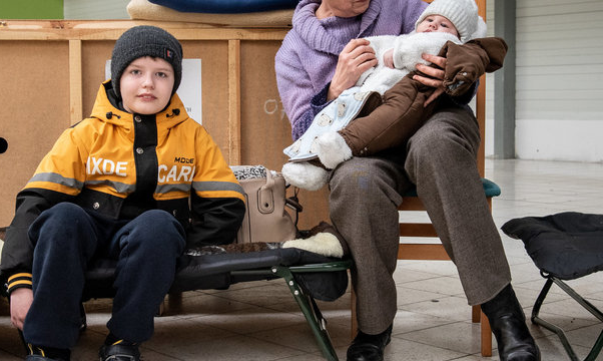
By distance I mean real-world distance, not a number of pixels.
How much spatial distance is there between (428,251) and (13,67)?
5.52 ft

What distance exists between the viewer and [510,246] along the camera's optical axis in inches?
170

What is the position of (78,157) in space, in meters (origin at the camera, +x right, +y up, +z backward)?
(-0.59, 0.06, -2.24)

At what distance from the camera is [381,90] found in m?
2.50

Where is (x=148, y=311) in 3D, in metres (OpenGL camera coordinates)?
(-0.37, -0.32, -2.08)

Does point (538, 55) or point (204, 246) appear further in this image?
point (538, 55)

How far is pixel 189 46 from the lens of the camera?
3.21m

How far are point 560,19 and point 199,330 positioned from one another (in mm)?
7466

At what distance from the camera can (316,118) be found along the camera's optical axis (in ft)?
8.41

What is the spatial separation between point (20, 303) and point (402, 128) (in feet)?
3.60

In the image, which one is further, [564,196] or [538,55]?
[538,55]

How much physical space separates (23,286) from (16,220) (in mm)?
171

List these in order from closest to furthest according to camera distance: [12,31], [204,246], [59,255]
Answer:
[59,255] → [204,246] → [12,31]

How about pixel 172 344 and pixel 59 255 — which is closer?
pixel 59 255

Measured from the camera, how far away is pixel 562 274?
7.00 ft

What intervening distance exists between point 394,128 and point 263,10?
1.00m

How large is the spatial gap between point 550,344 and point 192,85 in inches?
62.5

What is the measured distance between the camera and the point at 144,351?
243 cm

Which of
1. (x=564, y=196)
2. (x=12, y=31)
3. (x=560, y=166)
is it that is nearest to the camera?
(x=12, y=31)

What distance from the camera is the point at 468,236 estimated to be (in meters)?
2.18

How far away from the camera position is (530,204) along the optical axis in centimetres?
562

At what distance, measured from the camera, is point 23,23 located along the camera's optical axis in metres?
3.16

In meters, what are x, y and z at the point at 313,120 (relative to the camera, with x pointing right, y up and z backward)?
(0.03, 0.18, -2.65)
